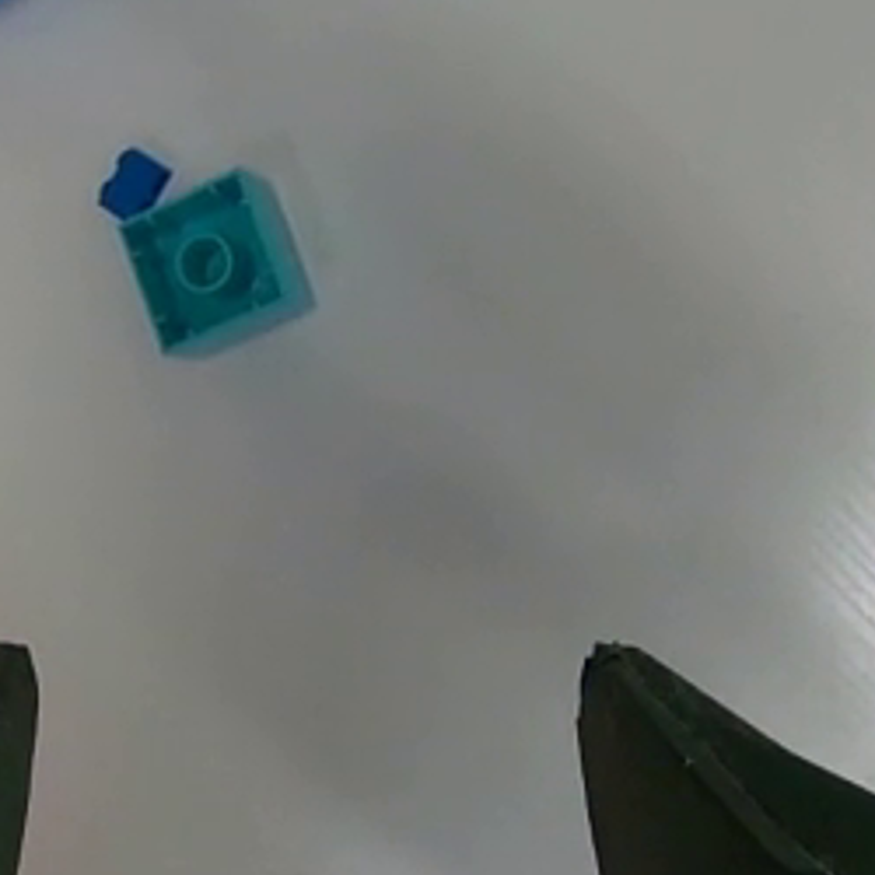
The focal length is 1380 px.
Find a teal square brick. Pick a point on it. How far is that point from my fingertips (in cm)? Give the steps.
Where the fingertips would meet: pixel (304, 675), depth ~ 14.9 cm
Teal square brick: pixel (222, 281), depth ~ 29.9 cm
Forward = object depth - fingertip depth = 29.9 - 14.9 = 15.0 cm
Right of the fingertips ~ -2.1 cm
Down from the fingertips ~ -6.3 cm
Straight-line distance = sqrt(forward**2 + right**2 + down**2) = sqrt(15.0**2 + (-2.1)**2 + (-6.3)**2) = 16.4 cm
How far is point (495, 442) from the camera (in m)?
0.304
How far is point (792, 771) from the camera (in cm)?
10.4
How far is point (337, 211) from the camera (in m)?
0.313
